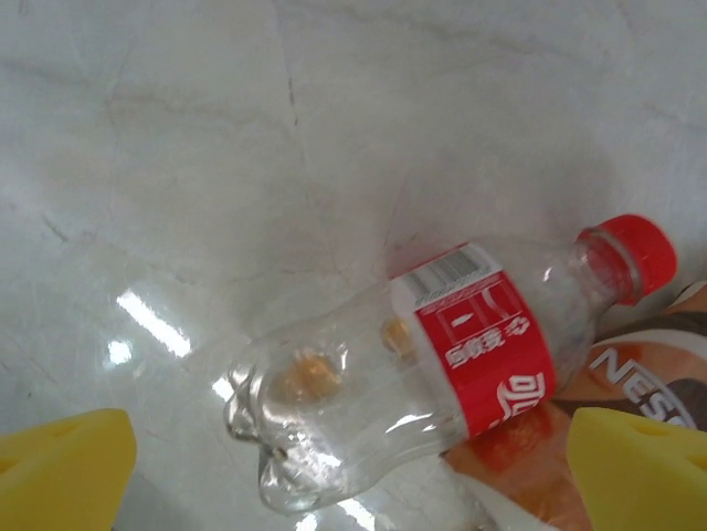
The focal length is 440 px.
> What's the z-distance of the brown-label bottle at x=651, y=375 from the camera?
15.1 centimeters
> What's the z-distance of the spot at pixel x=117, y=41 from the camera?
15.8 centimeters
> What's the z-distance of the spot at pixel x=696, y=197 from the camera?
19.2 centimeters
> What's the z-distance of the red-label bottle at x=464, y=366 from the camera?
12.7 centimeters
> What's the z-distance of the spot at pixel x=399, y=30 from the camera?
16.8 centimeters
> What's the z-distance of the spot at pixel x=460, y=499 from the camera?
20.2 centimeters
